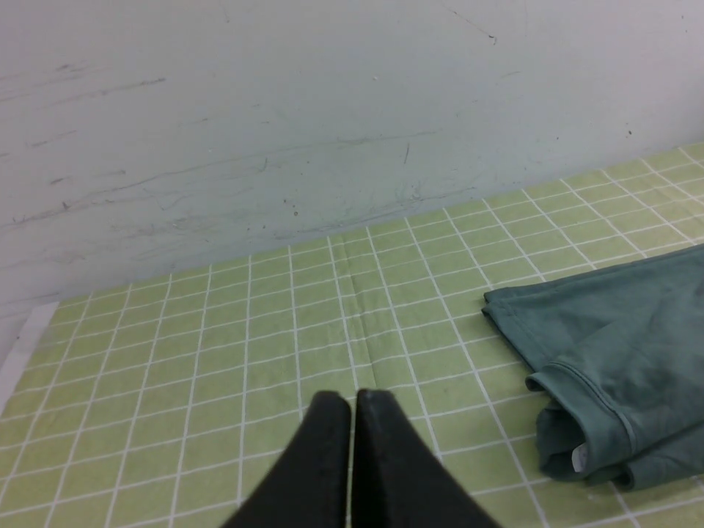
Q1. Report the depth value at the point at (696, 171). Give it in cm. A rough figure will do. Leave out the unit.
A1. 74

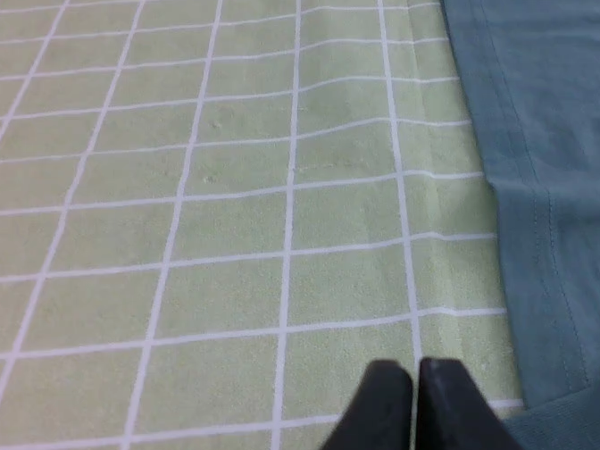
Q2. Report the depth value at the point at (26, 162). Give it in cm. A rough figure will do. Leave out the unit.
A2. 38

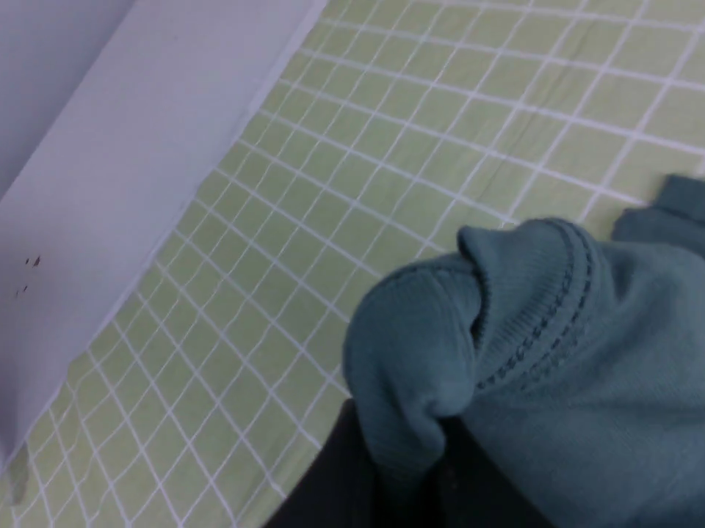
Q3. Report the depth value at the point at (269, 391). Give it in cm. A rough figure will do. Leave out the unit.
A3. 52

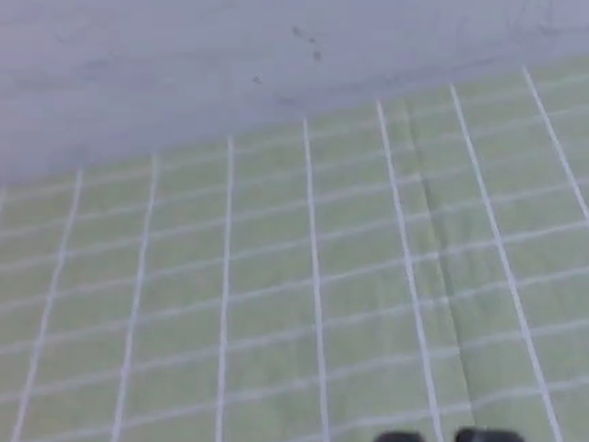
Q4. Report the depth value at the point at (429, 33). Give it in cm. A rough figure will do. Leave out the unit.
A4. 75

